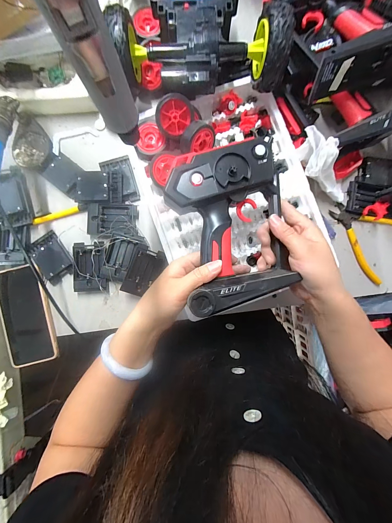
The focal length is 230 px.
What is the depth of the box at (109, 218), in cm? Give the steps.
Edges: (87, 218), (138, 218)
Physical size ≈ 8.7 cm
Size in the image = 138 − 87 = 51 px
Distance = focal length × physical size ÷ size in the image = 230 × 8.7 ÷ 51 = 39.2 cm
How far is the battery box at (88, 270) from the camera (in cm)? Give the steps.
Edges: (90, 244), (90, 293)
Physical size ≈ 8.3 cm
Size in the image = 293 − 244 = 49 px
Distance = focal length × physical size ÷ size in the image = 230 × 8.3 ÷ 49 = 39.0 cm
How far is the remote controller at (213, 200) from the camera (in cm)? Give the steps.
Edges: (213, 149), (248, 302)
Physical size ≈ 19.1 cm
Size in the image = √((248 − 213)² + (302 − 149)²) = 157 px
Distance = focal length × physical size ÷ size in the image = 230 × 19.1 ÷ 157 = 28.0 cm
